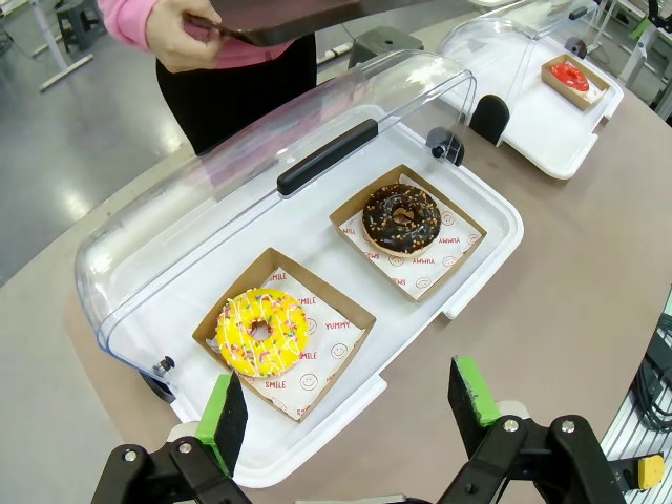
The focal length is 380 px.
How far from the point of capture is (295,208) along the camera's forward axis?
471 mm

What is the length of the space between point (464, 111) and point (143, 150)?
1.823 m

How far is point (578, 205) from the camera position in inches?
19.50

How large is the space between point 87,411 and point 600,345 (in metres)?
1.540

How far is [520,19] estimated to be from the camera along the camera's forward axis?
16.32 inches

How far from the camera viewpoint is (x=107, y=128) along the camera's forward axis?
1847mm

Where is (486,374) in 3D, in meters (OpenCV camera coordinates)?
(0.167, 0.129, 0.384)

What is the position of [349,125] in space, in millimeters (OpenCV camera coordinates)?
(11, -106, 292)

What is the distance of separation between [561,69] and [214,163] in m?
0.707

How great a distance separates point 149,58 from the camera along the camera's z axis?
2.192 meters

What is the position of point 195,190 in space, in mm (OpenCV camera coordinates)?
(-107, -51, 273)

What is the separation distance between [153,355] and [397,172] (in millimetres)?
363

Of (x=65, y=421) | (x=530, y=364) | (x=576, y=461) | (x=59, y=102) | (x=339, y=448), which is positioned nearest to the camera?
(x=576, y=461)

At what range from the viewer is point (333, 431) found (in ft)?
1.089

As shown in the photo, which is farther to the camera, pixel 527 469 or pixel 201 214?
pixel 201 214

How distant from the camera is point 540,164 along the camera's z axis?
49.3cm

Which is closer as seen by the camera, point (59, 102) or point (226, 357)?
point (226, 357)

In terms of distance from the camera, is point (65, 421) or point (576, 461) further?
point (65, 421)

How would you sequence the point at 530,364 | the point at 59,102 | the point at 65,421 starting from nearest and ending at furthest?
the point at 530,364 → the point at 65,421 → the point at 59,102

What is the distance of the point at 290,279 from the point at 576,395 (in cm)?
37.1

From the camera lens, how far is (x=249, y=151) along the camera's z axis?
28.7 cm

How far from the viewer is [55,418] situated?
1099mm
